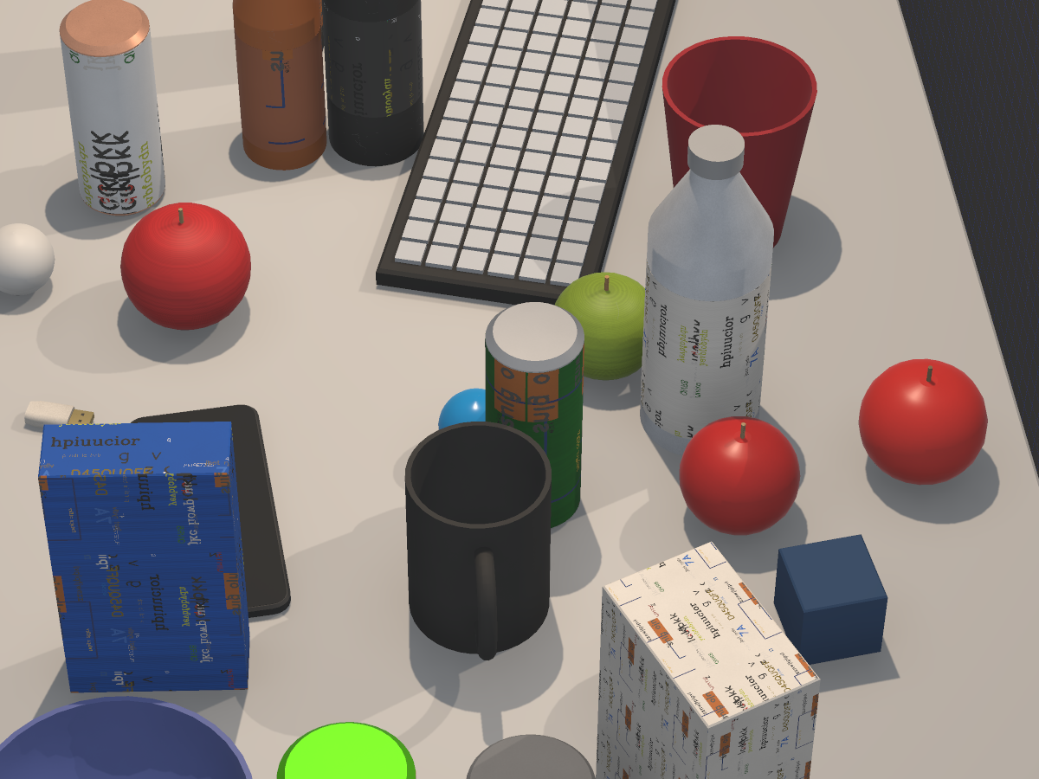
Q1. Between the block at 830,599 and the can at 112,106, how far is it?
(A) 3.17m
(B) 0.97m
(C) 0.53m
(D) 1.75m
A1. C

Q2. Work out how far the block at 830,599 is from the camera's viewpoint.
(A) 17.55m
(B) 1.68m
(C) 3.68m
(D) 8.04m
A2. B

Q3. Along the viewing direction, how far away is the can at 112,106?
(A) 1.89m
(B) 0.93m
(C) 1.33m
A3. A

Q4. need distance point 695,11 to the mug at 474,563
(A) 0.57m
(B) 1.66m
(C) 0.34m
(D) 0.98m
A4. A

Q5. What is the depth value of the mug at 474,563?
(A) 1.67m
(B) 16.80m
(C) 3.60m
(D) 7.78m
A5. A

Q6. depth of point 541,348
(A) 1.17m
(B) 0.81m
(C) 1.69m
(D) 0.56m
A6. C

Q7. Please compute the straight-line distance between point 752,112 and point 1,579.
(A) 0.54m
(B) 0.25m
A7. A

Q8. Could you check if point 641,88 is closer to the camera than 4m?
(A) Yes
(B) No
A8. A

